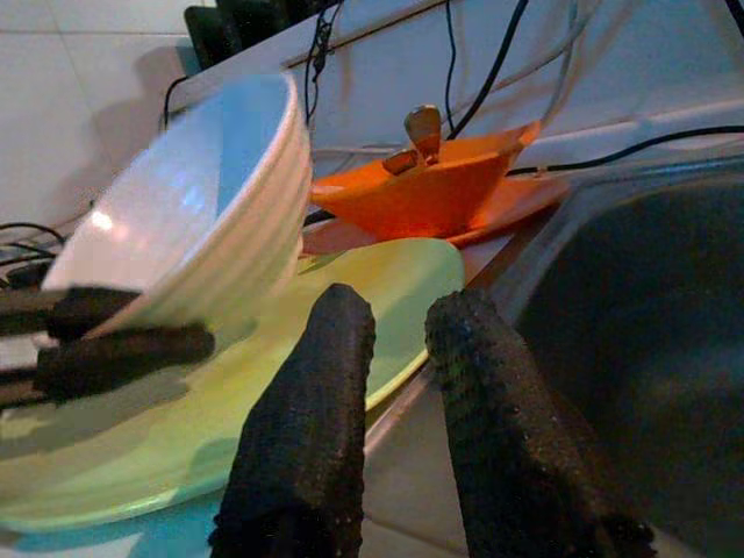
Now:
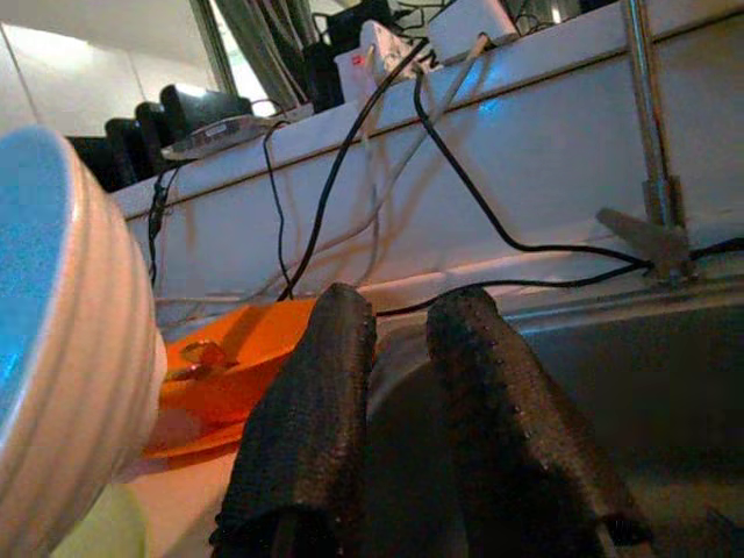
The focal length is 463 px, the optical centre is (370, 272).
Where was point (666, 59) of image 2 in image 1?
out of view
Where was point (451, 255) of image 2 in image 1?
[651, 99]
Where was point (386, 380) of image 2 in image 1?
[576, 215]
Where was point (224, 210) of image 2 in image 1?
[387, 52]
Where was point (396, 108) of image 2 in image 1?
out of view
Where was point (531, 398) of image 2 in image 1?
on the gripper
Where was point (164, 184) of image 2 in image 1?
[327, 18]
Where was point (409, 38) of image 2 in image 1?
out of view
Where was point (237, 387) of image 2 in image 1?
[427, 195]
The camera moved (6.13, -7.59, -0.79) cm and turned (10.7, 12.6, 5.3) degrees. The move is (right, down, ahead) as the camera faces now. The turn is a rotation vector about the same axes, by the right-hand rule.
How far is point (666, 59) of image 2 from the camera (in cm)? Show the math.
In image 1: out of view, so can't triangulate
Depth by eye: about 39.8 cm
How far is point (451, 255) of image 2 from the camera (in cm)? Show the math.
In image 1: (651, 99)
Lens distortion: small
Corrected for the turn = (651, 99) rotated by (-10.7, -12.6, -5.3) degrees = (506, 186)
Shift in y = 186 - 255 = -69 px
Pixels from centre = 186 - 272 = -86 px
Depth = (focal length * move down - pixels from centre * move ahead) / shift = (463 * (-7.59) - (-86) * (-0.79)) / (-69) = (-3514.17 - 67.94) / (-69) = -3582.11 / (-69) = 51.9 cm
